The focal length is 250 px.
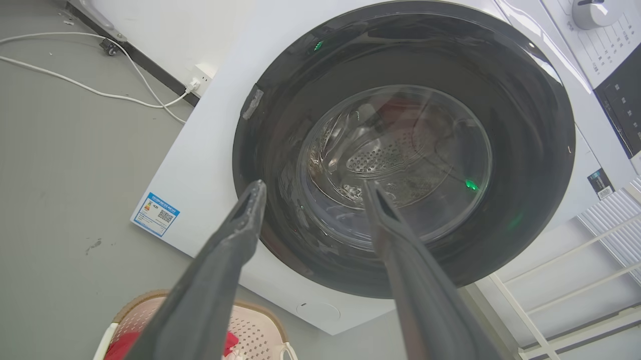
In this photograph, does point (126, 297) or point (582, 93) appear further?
point (126, 297)

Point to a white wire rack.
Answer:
(575, 280)

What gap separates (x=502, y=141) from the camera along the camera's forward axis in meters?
0.344

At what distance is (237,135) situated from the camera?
0.375 m

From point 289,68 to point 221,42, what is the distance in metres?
0.774

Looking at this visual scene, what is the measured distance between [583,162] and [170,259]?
2.819ft

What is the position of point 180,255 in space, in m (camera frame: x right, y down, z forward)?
(-0.351, 0.211, 0.609)

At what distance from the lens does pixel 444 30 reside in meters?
0.286

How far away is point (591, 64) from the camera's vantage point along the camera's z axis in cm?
33.4

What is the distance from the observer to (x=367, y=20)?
0.290m

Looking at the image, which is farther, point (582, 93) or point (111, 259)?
point (111, 259)

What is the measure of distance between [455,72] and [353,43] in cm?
13.7

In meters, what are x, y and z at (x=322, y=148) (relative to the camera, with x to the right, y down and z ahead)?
(0.004, -0.042, 0.439)

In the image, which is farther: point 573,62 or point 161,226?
point 161,226

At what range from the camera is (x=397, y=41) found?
30.0 centimetres

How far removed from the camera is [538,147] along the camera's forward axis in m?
0.331

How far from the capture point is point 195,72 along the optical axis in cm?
100.5

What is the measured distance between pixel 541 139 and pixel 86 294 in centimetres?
80.5
